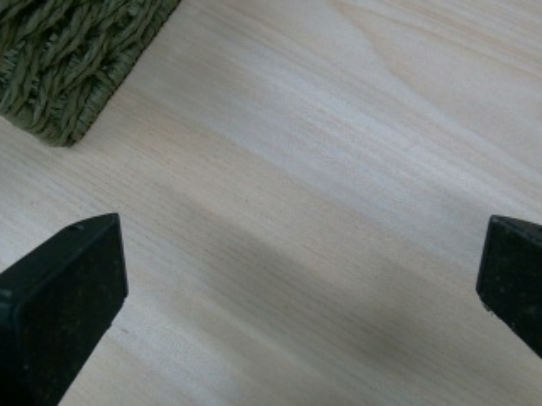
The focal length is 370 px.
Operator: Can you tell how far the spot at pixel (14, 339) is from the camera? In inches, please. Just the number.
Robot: 2
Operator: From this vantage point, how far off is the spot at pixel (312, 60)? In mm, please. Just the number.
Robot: 139
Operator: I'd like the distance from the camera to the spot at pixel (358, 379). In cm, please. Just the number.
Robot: 12
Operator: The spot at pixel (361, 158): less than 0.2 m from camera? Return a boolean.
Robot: true
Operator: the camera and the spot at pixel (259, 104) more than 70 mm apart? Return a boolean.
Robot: true
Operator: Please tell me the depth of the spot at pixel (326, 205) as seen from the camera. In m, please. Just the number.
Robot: 0.13
